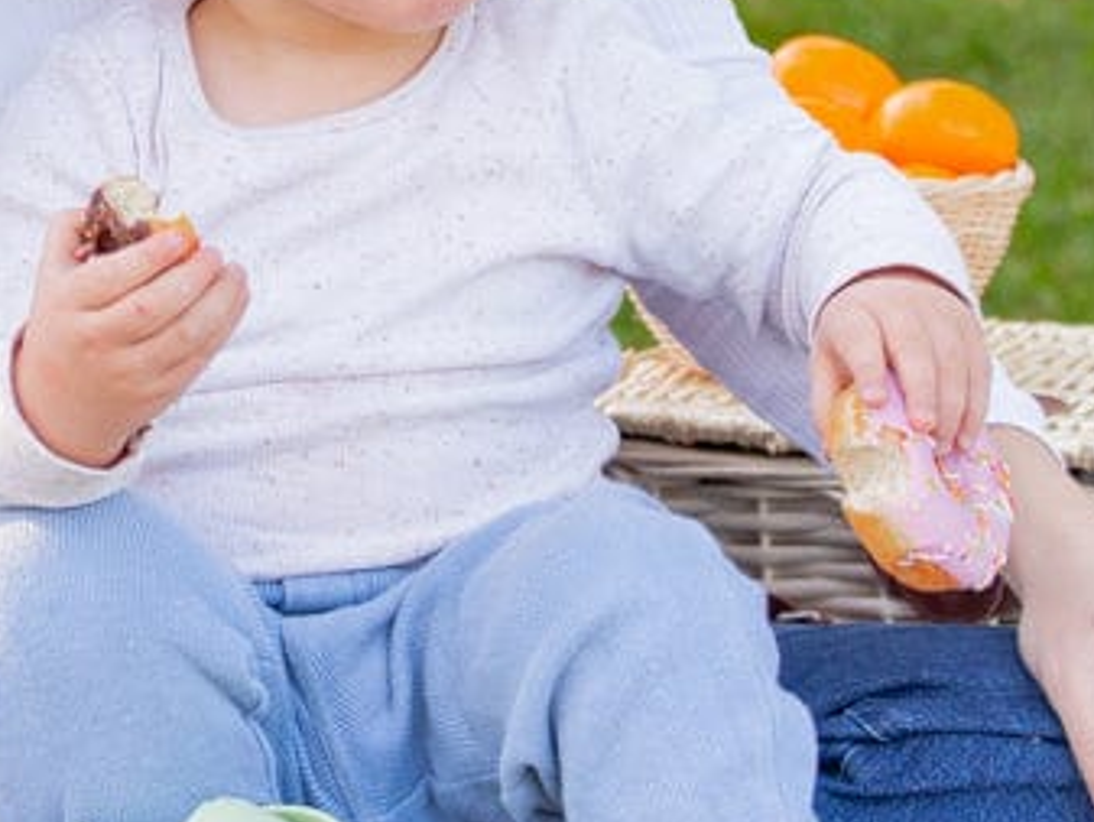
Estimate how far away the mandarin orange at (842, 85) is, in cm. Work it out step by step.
Edge pixels: (771, 57), (876, 147)
Real size ~ 10.5 cm
Apparent size = sqrt((876 - 771)**2 + (147 - 57)**2) = 138 px
Focal length ~ 4470 px
Distance from the camera = focal length * real size / apparent size = 4470 * 10.5 / 138 = 340.1 cm
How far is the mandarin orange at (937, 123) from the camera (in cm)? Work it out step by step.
Edge pixels: (871, 137), (1020, 137)
Real size ~ 11.1 cm
Apparent size = 1020 - 871 = 149 px
Distance from the camera = focal length * real size / apparent size = 4470 * 11.1 / 149 = 333.0 cm
